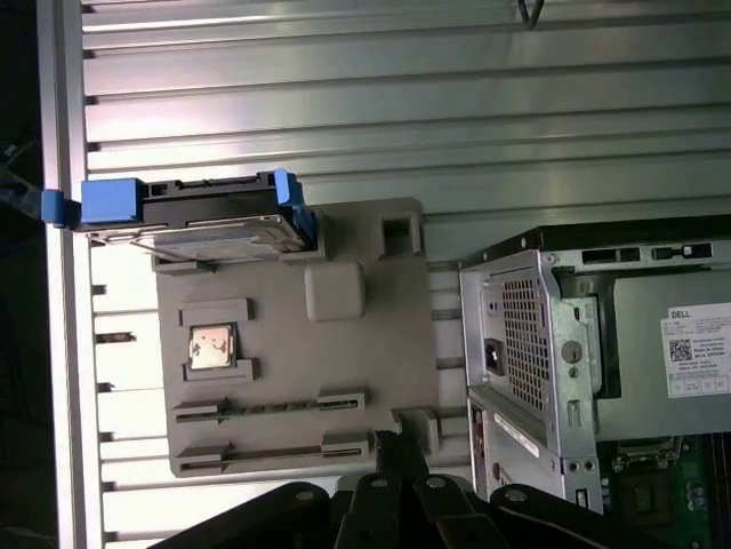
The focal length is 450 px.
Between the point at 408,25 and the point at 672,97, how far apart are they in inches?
9.20

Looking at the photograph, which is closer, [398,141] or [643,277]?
[643,277]

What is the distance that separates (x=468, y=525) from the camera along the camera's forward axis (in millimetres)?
90

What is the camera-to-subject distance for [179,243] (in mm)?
256

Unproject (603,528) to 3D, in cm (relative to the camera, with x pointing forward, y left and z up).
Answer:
(9.2, -4.9, -5.1)

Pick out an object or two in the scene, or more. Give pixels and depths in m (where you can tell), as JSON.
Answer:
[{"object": "case", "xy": [537, 343]}, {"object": "disk", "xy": [193, 217], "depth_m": 0.216}, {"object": "small chip", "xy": [211, 345], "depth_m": 0.351}, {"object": "grey tray", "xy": [287, 343], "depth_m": 0.361}]

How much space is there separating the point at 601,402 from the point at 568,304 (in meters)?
0.053

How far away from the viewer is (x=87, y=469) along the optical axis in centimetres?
36.2

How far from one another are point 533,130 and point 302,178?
199 millimetres

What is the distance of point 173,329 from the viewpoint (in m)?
0.359

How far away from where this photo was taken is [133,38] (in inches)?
14.86

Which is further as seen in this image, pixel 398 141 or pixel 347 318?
pixel 398 141

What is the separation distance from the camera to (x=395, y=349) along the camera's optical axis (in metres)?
0.363

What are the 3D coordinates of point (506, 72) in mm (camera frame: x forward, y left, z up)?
(381, -120, 176)

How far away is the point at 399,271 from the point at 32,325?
46.49 inches

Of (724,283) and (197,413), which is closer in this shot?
(724,283)

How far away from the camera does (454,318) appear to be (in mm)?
371

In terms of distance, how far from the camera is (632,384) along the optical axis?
0.695 ft
